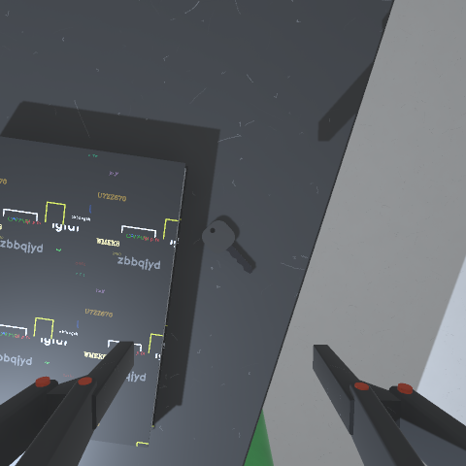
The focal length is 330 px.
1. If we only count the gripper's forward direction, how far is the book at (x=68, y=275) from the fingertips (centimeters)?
Approx. 7.4 centimeters.
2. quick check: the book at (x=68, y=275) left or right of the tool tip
Left.
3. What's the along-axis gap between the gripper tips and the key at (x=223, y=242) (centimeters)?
Approx. 9.1 centimeters.
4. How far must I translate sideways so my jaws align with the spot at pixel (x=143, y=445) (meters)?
Left 0.059 meters.
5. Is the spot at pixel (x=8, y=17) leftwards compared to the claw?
Yes.
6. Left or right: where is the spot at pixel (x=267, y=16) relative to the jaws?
Right.
